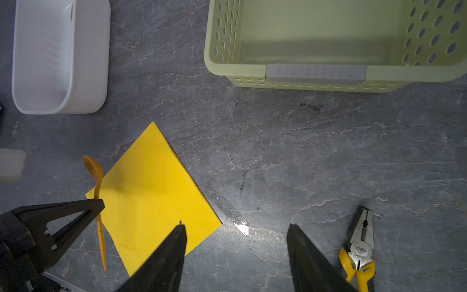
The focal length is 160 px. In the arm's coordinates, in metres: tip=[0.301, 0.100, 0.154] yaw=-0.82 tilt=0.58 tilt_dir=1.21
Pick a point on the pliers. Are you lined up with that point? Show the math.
Pliers: pixel (355, 259)
Going straight down, the gripper lands at: (263, 183)
Error right in the image ≈ 0.106 m
Error up in the image ≈ -0.071 m
Image right, in the arm's axes = (cos(yaw), sin(yaw)) = (cos(-0.82), sin(-0.82)) = (0.682, -0.731)
Image up, in the arm's axes = (-sin(yaw), cos(yaw)) = (0.731, 0.682)
Move = error right × image right + error up × image up = 0.106 × (0.682, -0.731) + (-0.071) × (0.731, 0.682) = (0.020, -0.126) m
Target = tip + move = (0.301, 0.100) + (0.020, -0.126) = (0.321, -0.026) m
Length of the move = √(0.020² + (-0.126)²) = 0.128 m
Lined up (within 0.02 m)? 0.128 ≥ 0.02, so no
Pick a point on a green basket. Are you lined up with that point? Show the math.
Green basket: pixel (357, 46)
Going straight down, the gripper lands at: (263, 183)
Error right in the image ≈ 0.117 m
Error up in the image ≈ 0.163 m
Image right, in the arm's axes = (cos(yaw), sin(yaw)) = (cos(-0.82), sin(-0.82)) = (0.682, -0.731)
Image up, in the arm's axes = (-sin(yaw), cos(yaw)) = (0.731, 0.682)
Move = error right × image right + error up × image up = 0.117 × (0.682, -0.731) + 0.163 × (0.731, 0.682) = (0.199, 0.026) m
Target = tip + move = (0.301, 0.100) + (0.199, 0.026) = (0.500, 0.126) m
Length of the move = √(0.199² + 0.026²) = 0.201 m
Lined up (within 0.02 m)? 0.201 ≥ 0.02, so no
